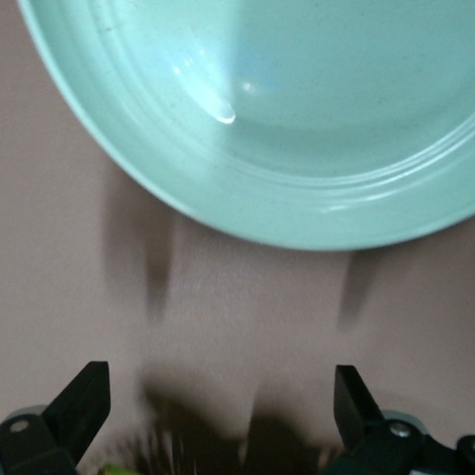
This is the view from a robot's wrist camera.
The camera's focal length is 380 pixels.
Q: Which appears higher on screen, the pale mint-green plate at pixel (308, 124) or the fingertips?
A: the pale mint-green plate at pixel (308, 124)
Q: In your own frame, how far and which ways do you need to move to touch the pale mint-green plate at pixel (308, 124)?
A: 3.5 cm right, 10.9 cm up and 0.4 cm back
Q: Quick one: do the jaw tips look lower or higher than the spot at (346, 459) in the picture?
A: higher
